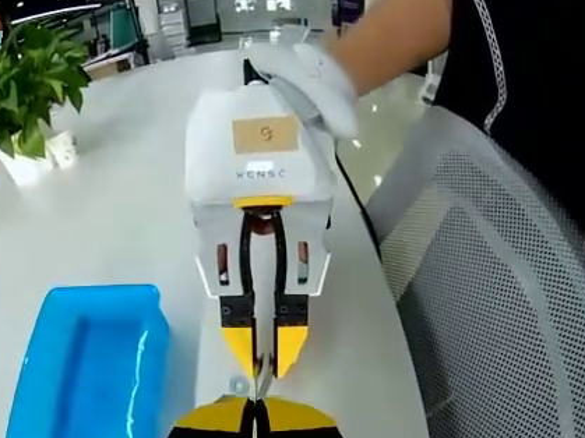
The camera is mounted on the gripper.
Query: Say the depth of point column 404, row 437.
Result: About 0.168 m.
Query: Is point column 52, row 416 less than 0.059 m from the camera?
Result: No.
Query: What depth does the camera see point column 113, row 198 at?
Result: About 0.386 m.
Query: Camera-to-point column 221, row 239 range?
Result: About 0.179 m.
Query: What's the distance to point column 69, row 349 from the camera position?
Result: About 0.199 m.
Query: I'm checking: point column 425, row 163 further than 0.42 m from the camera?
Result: No.
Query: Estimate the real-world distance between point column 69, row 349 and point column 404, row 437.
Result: About 0.308 m.
